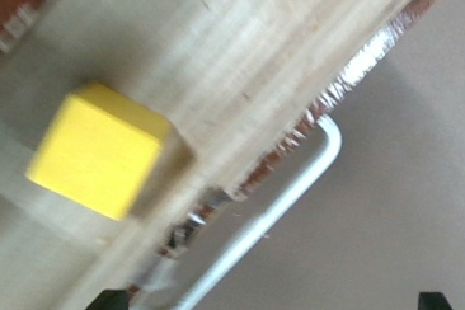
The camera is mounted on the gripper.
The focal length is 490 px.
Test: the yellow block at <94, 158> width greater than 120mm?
no

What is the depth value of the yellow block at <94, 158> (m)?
0.246m

